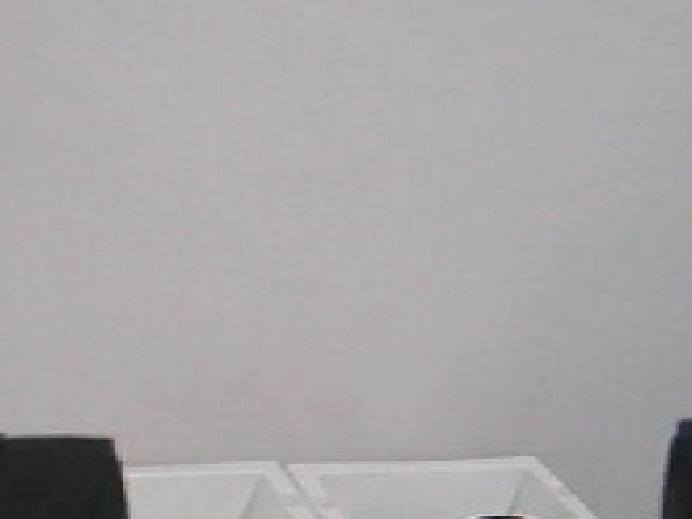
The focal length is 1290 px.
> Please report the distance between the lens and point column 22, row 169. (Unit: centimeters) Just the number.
59.4
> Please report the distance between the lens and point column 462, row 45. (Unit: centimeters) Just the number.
66.4
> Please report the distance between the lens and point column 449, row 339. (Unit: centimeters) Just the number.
73.8
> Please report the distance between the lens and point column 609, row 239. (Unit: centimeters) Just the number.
75.9
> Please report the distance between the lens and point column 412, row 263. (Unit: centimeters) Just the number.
70.6
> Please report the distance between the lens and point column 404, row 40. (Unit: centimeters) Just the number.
64.9
